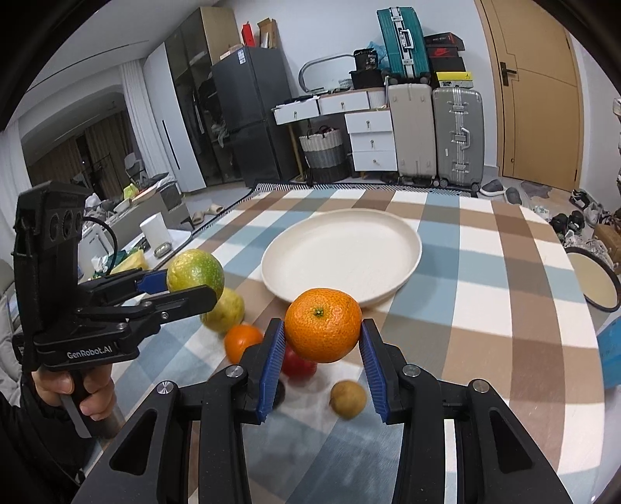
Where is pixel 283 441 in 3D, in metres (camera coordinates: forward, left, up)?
(0.146, 0.029, -0.132)

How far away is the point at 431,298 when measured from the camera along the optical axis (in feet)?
0.746

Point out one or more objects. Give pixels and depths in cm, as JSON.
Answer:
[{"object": "held orange", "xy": [322, 325], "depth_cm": 10.8}]

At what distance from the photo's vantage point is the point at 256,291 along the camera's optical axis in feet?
0.964

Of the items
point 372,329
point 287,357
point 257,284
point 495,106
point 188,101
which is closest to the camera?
point 372,329

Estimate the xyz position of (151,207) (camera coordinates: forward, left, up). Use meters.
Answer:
(1.101, 0.988, 0.354)

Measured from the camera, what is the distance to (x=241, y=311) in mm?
240

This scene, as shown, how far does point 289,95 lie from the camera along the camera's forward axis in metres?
1.888

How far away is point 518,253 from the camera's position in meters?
0.243

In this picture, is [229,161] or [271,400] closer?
[271,400]

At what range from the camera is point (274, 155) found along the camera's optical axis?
1.989 m

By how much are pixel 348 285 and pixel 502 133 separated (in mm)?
2150

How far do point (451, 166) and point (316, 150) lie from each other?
1.045 m

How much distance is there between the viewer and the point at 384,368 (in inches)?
3.19

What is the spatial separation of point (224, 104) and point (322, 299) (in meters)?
2.518

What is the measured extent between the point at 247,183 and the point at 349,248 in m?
2.383

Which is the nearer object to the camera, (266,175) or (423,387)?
(423,387)

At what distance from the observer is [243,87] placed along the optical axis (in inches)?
62.84
